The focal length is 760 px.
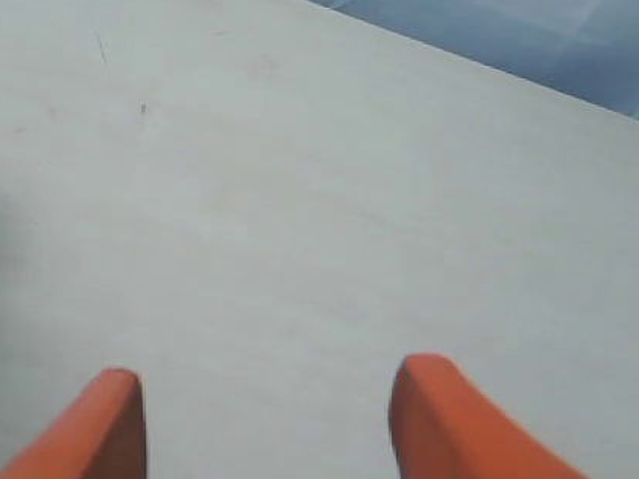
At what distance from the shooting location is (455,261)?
1.780 feet

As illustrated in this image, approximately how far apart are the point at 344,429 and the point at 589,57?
0.48 m

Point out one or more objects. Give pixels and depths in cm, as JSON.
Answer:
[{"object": "table", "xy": [288, 186], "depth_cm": 52.0}]

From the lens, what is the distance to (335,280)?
1.620 feet

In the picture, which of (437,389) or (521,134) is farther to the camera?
(521,134)

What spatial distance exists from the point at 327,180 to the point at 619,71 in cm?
38.4

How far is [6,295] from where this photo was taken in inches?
15.89

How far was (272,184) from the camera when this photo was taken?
0.52 meters

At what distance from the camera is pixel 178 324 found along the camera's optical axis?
43.4 cm

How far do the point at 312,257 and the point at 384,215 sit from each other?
73 millimetres

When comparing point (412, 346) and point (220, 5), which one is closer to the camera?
point (412, 346)

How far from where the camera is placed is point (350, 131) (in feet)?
1.88

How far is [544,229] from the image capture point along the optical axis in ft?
1.95

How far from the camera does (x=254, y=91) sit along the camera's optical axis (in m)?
0.56

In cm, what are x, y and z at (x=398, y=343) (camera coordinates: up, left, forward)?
(-6.6, -5.0, 48.7)

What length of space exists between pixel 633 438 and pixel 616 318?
0.09m

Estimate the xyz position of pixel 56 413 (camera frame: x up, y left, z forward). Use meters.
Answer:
(-0.089, 0.134, 0.382)
